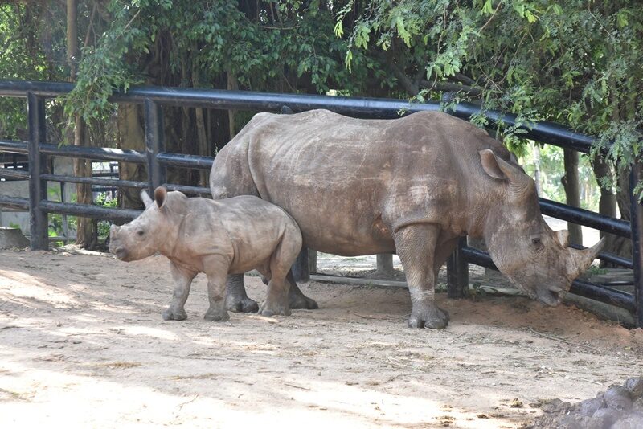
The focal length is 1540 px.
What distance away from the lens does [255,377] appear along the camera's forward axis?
712cm

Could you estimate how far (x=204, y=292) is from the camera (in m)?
12.8

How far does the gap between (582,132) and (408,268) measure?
5.91ft

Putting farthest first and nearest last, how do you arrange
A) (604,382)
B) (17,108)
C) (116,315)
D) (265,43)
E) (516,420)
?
(17,108) > (265,43) > (116,315) > (604,382) > (516,420)

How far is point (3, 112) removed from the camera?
63.2ft

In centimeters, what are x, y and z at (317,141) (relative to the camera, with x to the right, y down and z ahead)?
(-3, -53, 1115)

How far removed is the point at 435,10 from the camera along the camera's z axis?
34.0ft

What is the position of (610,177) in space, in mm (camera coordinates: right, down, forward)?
(2066, -267, 11043)

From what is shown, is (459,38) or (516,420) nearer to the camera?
(516,420)

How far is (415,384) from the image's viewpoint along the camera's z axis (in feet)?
23.6

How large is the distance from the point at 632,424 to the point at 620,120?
18.0 ft

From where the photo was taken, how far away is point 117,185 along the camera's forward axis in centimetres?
1473

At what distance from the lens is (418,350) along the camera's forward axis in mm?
8682

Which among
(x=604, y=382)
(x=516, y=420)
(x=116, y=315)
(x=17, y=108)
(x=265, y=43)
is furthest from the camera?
(x=17, y=108)

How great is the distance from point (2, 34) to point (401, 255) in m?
9.97

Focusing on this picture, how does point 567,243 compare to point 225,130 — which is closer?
point 567,243

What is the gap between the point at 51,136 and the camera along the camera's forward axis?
24.6 m

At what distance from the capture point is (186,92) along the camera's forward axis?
14.1m

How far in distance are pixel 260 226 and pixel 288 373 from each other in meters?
3.32

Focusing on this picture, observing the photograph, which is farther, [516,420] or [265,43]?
[265,43]

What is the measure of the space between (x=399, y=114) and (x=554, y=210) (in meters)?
1.55

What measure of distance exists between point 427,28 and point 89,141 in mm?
6385

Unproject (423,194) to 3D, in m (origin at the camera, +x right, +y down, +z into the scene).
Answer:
(0.68, -0.13, 10.27)
